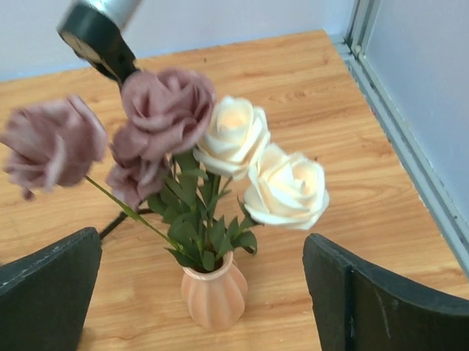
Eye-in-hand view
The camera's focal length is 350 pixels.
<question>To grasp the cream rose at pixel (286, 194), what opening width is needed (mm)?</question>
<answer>47 mm</answer>
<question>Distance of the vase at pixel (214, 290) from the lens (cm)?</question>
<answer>26.0 cm</answer>
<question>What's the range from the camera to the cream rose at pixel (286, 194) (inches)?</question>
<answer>7.1 in</answer>
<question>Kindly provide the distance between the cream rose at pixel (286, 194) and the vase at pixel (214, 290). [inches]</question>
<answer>4.5 in</answer>
